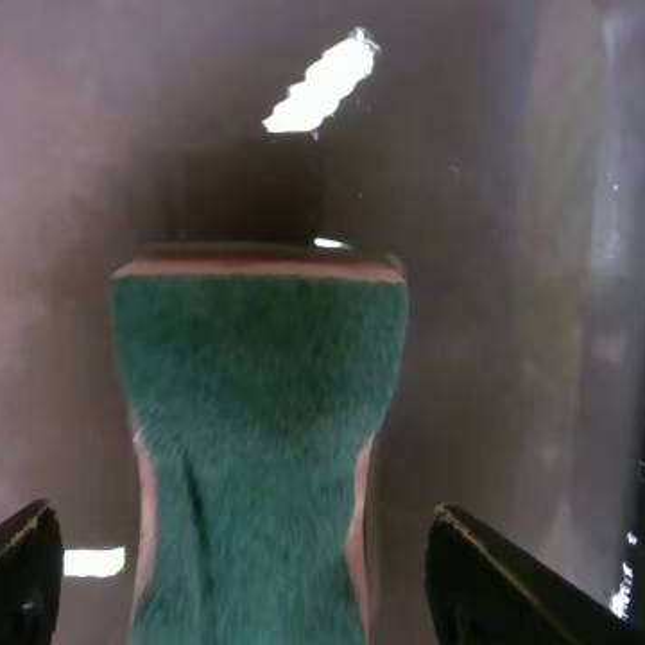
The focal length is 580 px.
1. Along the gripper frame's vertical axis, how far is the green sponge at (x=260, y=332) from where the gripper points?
29 millimeters up.
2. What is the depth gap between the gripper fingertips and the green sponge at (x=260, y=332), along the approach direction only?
16 millimeters.
